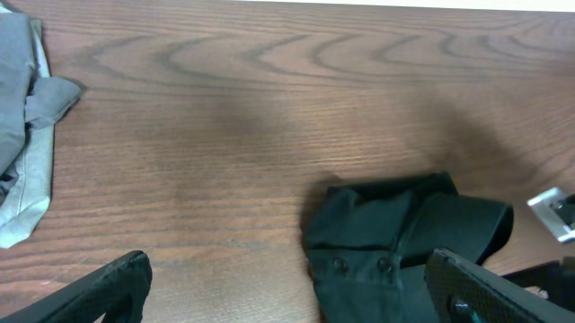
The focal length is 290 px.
For the gripper to line up with the grey-olive garment located at x=39, y=95, what vertical move in the tool frame is needed?
Up: 0.4 centimetres.
How long is a straight line from the fingertips to the black fabric located at x=382, y=222?
24.7 centimetres.
What's the sideways correction so the jaws line up with the grey-olive garment located at x=39, y=95?
Left: 25.2 centimetres.
How far past the fingertips, in the pointing direction, is the grey-olive garment located at x=39, y=95?
21.8 centimetres.
